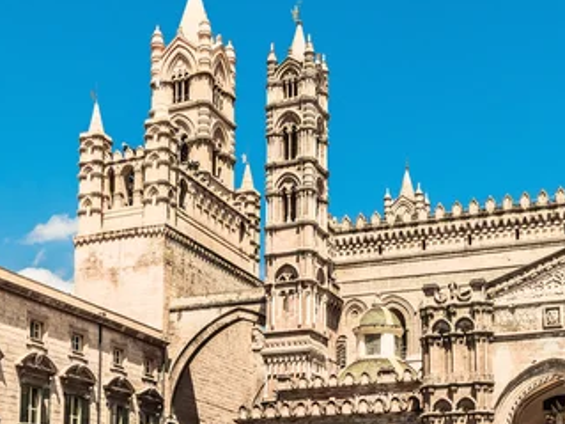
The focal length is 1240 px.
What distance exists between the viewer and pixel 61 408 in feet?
156

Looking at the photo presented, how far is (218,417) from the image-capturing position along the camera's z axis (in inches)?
2511

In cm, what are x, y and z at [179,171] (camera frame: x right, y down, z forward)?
(-536, -213, 6448)

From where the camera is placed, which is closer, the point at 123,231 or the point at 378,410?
the point at 378,410

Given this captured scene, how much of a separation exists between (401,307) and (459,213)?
16.6 feet

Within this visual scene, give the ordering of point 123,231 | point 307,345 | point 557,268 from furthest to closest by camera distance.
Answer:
point 123,231 → point 307,345 → point 557,268

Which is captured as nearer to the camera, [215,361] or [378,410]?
[378,410]

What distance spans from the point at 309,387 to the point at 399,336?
10181mm

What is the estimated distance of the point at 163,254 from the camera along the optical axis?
60.6 meters

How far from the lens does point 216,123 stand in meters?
73.6

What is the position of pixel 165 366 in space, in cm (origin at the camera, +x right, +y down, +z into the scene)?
(-548, 723, 5785)

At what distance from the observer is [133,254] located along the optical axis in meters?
61.4

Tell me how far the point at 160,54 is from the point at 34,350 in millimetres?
30225

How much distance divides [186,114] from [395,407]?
33088 millimetres

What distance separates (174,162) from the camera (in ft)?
209

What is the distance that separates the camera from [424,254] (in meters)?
57.4

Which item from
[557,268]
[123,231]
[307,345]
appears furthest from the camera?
[123,231]

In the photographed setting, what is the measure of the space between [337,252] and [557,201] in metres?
10.5

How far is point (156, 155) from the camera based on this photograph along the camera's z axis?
62295mm

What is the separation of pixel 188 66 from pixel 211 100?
7.86 feet

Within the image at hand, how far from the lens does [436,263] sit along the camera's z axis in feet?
187

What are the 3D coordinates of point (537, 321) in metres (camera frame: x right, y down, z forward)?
(8.33, 3.59, 41.06)

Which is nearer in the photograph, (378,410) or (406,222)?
(378,410)
